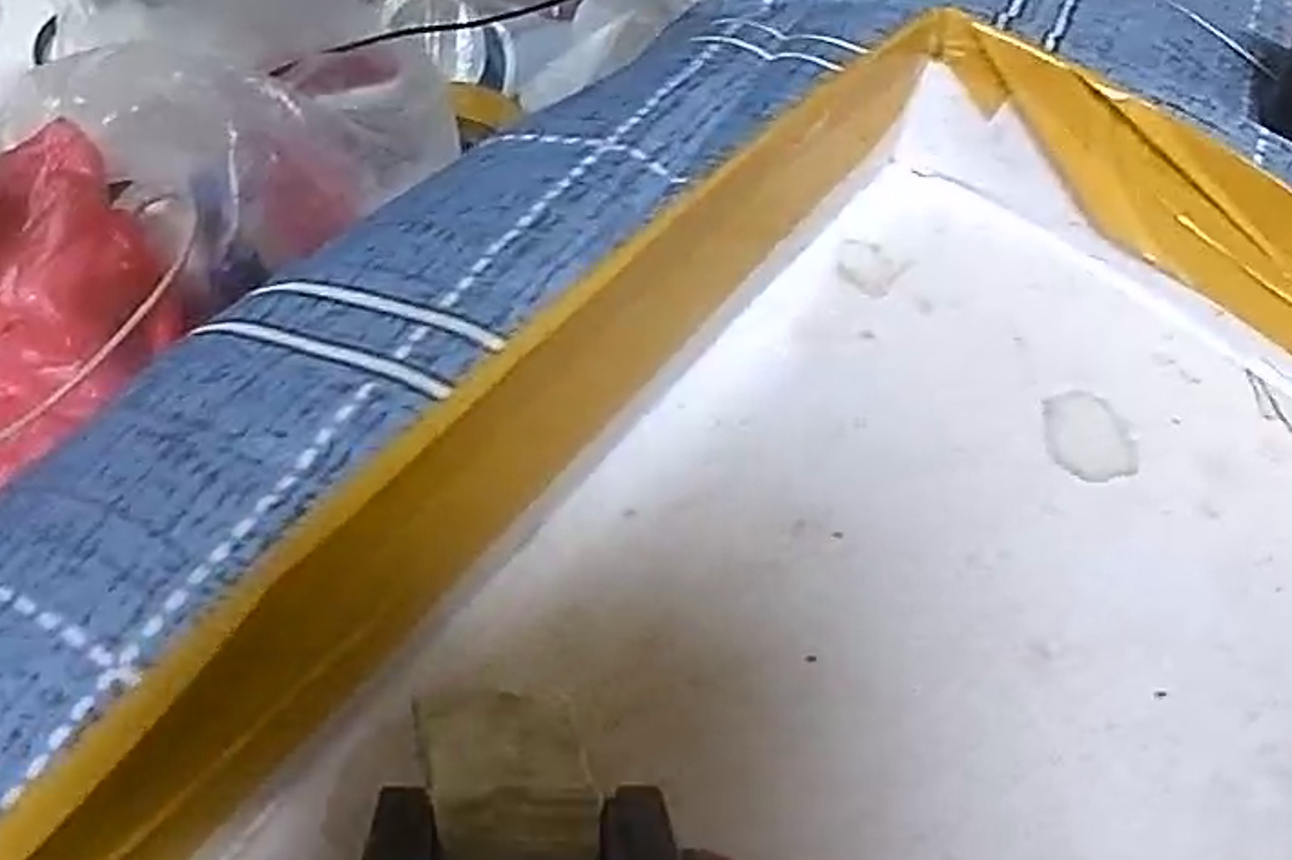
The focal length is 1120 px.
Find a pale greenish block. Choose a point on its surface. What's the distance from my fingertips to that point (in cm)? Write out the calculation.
Where the fingertips would meet: at (512, 825), depth ≈ 13.1 cm
Pale greenish block: at (509, 793), depth ≈ 11.1 cm
Forward = object depth - fingertip depth = 11.1 - 13.1 = -2.0 cm
Right of the fingertips ≈ 0.0 cm
Down from the fingertips ≈ -0.9 cm
Distance = √(forward² + right² + down²) = √((-2.0)² + 0.0² + (-0.9)²) = 2.2 cm
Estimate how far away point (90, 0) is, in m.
0.56
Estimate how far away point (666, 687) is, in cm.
16.0
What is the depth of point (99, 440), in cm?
18.7
